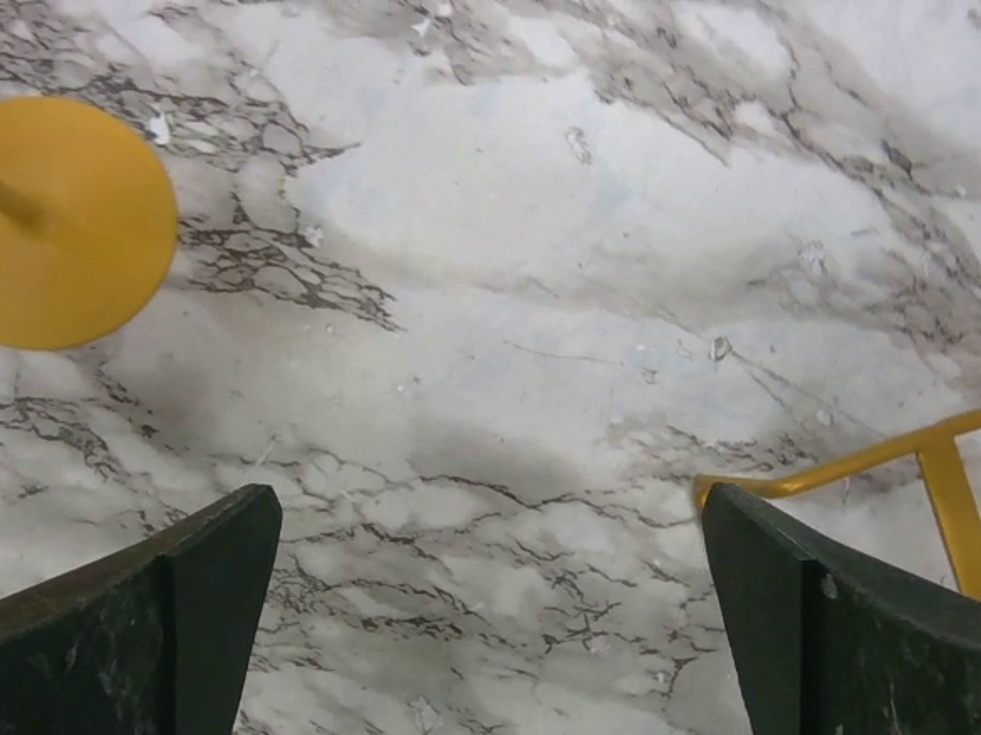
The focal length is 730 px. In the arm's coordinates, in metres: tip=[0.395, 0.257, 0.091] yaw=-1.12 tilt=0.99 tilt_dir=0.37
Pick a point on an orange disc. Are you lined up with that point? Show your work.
Orange disc: pixel (42, 286)
Going straight down, the gripper lands at: (473, 496)
Offset right in the picture ≈ -0.124 m
Offset up in the picture ≈ 0.061 m
Picture right, in the arm's axes = (cos(yaw), sin(yaw)) = (cos(-1.12), sin(-1.12)) = (0.436, -0.900)
Picture up, in the arm's axes = (-sin(yaw), cos(yaw)) = (0.900, 0.436)
Move = offset right * picture right + offset up * picture up = -0.124 * (0.436, -0.900) + 0.061 * (0.900, 0.436) = (0.001, 0.138) m
Target = tip + move = (0.395, 0.257) + (0.001, 0.138) = (0.396, 0.395) m
Distance to move = sqrt(0.001^2 + 0.138^2) = 0.138 m
Lined up (within 0.02 m)? 0.138 >= 0.02, so no
